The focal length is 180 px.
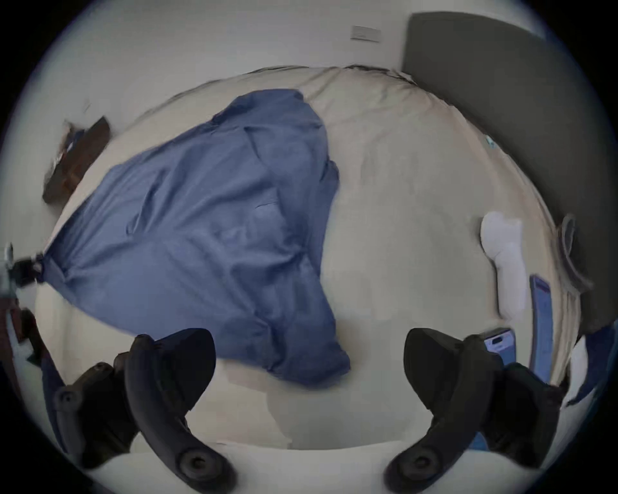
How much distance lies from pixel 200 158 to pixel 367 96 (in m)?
0.446

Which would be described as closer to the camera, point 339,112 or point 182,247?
point 182,247

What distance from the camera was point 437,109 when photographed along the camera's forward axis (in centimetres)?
37.3

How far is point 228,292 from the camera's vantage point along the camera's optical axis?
15.7cm

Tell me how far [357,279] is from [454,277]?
0.107 metres

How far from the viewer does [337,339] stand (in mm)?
138

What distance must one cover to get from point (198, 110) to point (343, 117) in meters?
0.478

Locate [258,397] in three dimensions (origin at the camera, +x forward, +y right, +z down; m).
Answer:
(0.122, -0.044, 0.132)

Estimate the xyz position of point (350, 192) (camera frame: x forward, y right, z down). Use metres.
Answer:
(0.195, 0.047, -0.062)

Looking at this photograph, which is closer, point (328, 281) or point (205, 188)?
point (328, 281)

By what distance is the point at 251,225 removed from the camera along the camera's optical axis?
17.9 centimetres

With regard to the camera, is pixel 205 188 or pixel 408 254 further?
pixel 205 188

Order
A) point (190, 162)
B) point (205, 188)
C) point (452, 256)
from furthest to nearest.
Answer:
point (190, 162) > point (205, 188) > point (452, 256)

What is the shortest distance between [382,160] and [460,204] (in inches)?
4.87

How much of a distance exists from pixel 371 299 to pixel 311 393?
0.097 m

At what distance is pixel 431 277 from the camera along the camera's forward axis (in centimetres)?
14.9

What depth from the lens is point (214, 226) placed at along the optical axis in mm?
184

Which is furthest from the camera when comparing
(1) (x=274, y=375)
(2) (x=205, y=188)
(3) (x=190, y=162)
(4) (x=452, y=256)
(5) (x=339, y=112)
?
(5) (x=339, y=112)

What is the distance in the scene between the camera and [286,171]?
215 millimetres

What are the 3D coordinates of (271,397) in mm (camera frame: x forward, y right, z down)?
(122, -33, 131)

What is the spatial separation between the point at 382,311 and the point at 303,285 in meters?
0.072

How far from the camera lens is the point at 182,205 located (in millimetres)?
199

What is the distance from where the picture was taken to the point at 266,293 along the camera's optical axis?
15.8cm
